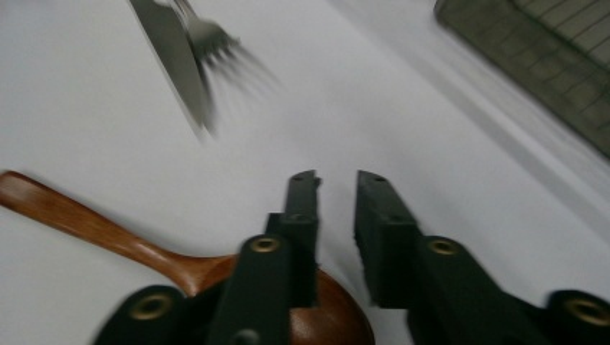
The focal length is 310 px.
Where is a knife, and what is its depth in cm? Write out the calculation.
Pixel: (160, 20)
Edges: (163, 64), (191, 50)
Span in pixels = sqrt((191 - 163)**2 + (64 - 50)**2) = 31 px
Actual span ~ 1.7 cm
Distance from the camera = focal length * actual span / span in pixels = 310 * 1.7 / 31 = 17.0 cm
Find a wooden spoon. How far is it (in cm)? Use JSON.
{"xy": [333, 324], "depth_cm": 9.4}
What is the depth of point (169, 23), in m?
0.18
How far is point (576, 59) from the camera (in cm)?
12.5
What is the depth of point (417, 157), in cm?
14.4
